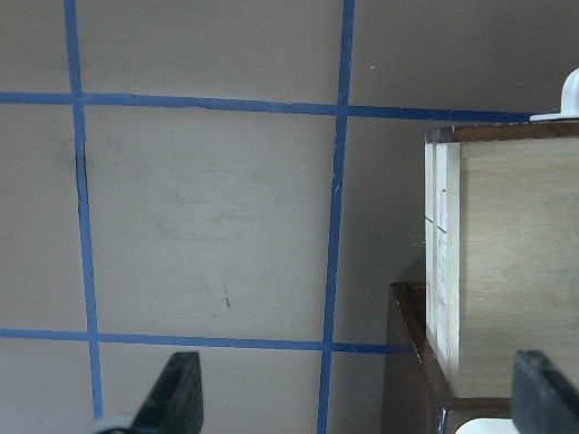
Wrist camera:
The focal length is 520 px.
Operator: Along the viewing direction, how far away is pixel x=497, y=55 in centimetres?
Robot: 45.5 centimeters
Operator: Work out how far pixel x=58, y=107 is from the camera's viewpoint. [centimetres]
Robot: 48.5 centimeters
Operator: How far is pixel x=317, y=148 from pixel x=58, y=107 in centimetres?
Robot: 23.6 centimeters
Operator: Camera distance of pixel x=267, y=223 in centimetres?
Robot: 50.1 centimeters
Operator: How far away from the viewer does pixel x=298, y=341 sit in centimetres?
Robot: 52.8 centimeters
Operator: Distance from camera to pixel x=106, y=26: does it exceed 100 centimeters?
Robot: no
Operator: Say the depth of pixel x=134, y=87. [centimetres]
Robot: 47.7 centimeters
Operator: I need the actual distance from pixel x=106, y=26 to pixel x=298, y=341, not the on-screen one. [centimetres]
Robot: 34.3 centimeters
